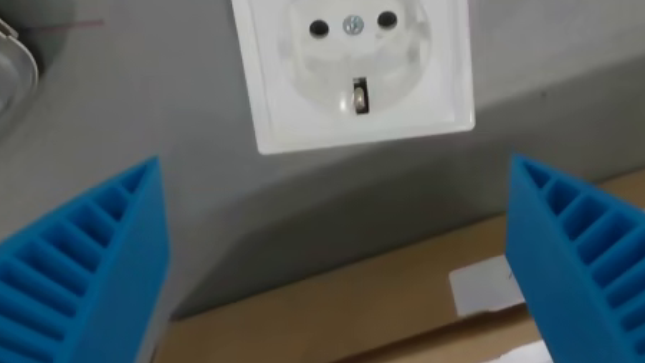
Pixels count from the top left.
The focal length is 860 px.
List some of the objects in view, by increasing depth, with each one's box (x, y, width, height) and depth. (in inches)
small black round object: [310, 20, 20, 19], 9.5 in
small black round object: [377, 11, 21, 19], 9.5 in

